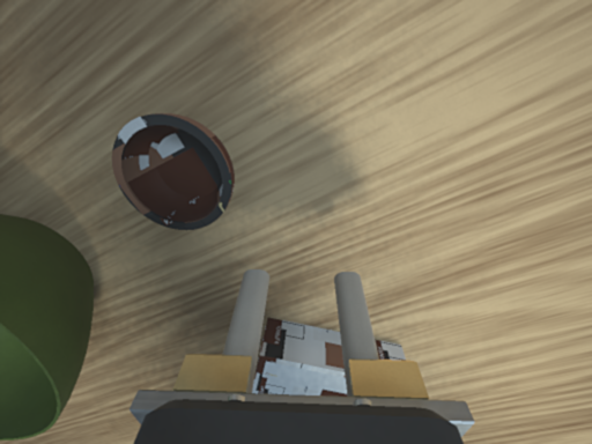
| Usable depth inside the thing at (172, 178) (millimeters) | 20 |
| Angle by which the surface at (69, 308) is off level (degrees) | 66 |
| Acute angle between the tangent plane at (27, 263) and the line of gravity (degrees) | 25 |
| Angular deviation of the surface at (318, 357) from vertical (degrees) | 0 |
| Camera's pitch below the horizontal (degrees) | 62 |
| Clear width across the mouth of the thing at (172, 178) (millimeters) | 52 |
